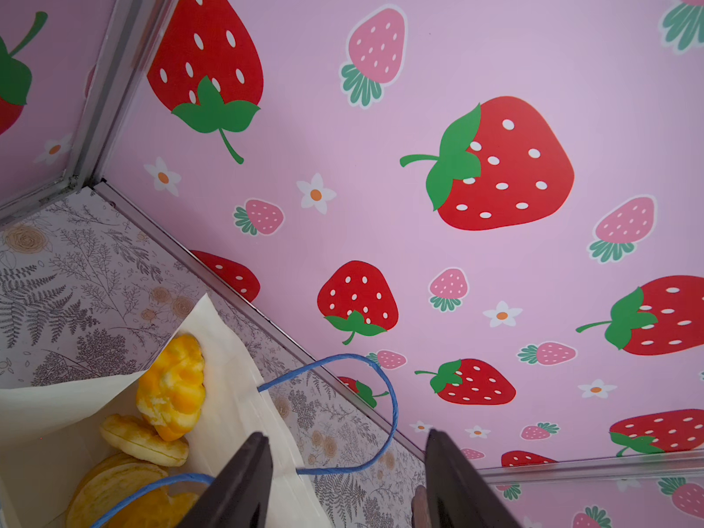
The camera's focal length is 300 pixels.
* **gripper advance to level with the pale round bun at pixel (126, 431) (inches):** 6
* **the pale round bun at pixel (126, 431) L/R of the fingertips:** left
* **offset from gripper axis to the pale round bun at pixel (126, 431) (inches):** 10 to the left, 8 down
